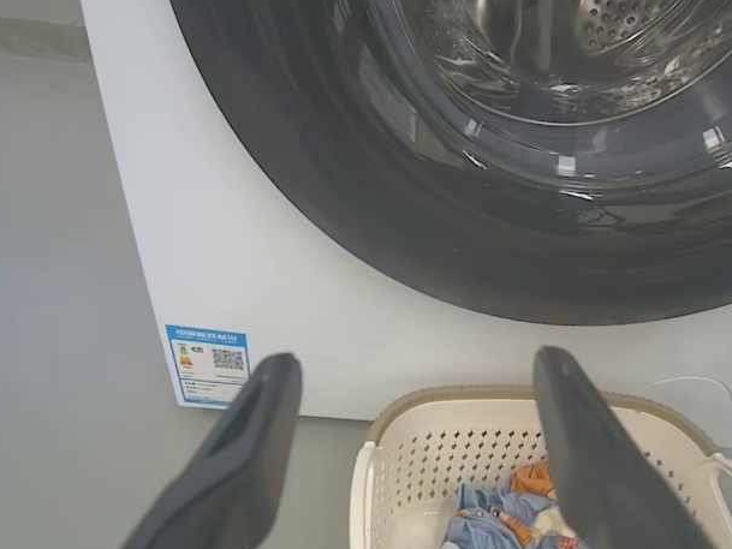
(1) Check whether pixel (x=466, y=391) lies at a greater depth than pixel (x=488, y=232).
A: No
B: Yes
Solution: B
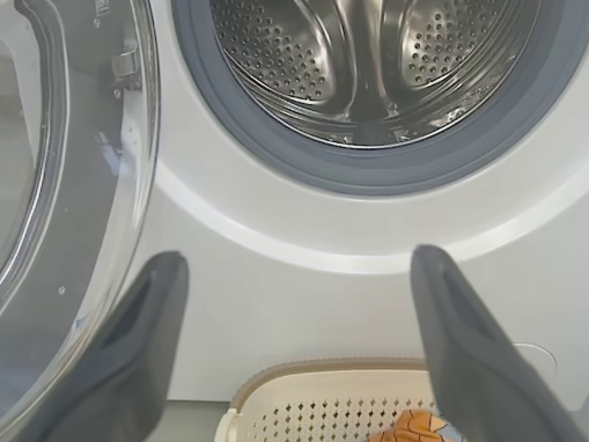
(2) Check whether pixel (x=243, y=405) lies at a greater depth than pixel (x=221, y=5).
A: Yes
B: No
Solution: A
